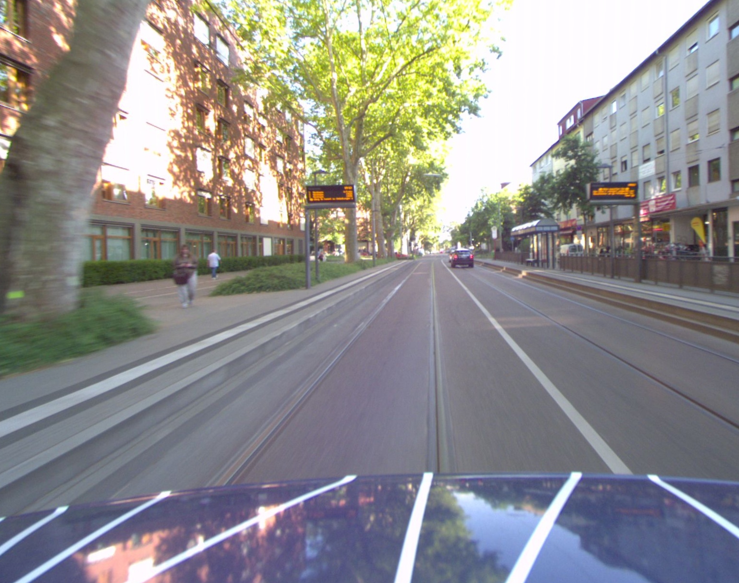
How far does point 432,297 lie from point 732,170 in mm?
19106

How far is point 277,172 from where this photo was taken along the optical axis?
157 ft

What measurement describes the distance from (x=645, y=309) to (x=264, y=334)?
318 inches

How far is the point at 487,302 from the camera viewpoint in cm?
1330

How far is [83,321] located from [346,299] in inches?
265

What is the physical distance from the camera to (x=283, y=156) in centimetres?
4905

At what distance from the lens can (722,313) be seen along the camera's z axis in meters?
7.72

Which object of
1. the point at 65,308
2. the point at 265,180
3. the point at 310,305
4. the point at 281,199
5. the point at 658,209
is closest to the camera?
the point at 65,308

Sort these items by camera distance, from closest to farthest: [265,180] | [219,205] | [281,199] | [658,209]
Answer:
[658,209], [219,205], [265,180], [281,199]

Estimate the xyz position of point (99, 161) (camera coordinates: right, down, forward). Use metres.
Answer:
(-3.68, -1.84, 6.53)

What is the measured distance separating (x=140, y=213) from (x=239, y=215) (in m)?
12.7

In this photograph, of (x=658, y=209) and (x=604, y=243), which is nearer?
(x=658, y=209)

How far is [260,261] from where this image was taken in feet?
126

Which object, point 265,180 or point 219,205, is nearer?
point 219,205

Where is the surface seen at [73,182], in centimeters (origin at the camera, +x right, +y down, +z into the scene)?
(-374, -143, 612)

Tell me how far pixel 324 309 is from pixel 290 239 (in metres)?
43.2

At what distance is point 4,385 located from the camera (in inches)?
208

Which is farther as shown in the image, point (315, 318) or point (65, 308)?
point (315, 318)

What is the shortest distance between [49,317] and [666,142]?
3389 cm

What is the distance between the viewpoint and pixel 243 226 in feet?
129

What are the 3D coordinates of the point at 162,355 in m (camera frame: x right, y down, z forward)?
(-2.74, 0.83, 6.49)

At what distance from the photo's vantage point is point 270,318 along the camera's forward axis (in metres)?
9.44

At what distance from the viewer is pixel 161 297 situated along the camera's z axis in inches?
697
